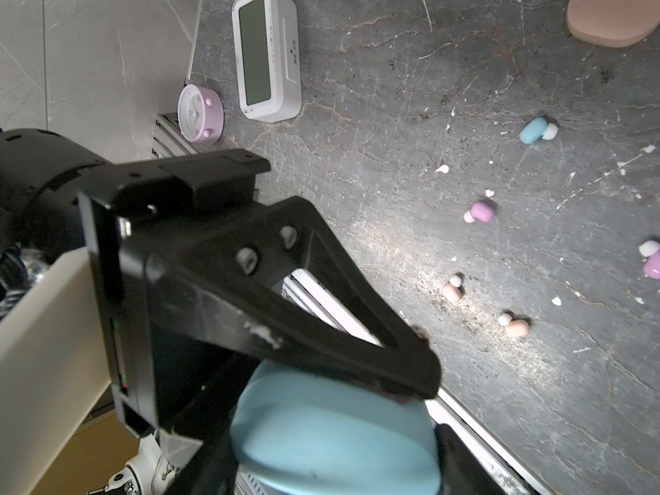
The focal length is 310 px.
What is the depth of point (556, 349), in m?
0.295
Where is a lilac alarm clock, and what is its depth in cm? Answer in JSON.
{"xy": [200, 112], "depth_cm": 49.9}
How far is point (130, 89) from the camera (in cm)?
58.4
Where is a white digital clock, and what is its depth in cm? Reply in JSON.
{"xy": [267, 54], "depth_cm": 38.3}
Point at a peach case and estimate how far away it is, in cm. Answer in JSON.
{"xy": [620, 11], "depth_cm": 21.7}
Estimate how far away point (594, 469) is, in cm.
29.3
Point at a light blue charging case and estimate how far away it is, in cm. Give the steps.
Pixel: (332, 443)
Edges: (233, 419), (437, 470)
Span in pixels = sqrt((437 - 233)^2 + (470 - 419)^2) = 210 px
Physical span ≈ 5.5 cm
Depth = focal length * physical span / span in pixels = 310 * 5.5 / 210 = 8.1 cm
